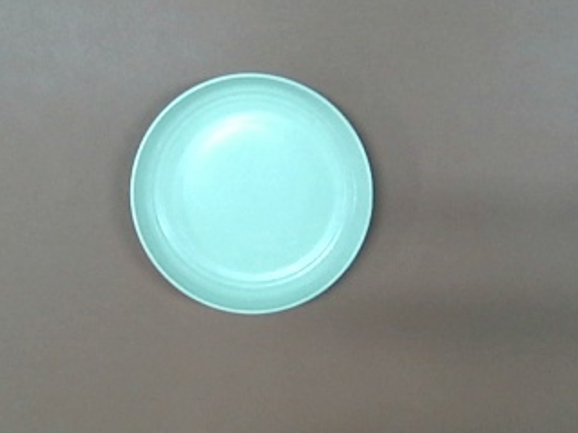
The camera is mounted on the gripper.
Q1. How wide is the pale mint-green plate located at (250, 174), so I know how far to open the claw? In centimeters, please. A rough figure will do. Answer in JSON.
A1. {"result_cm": 20}

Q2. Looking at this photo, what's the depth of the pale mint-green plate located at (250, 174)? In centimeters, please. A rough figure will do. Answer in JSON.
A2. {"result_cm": 60}

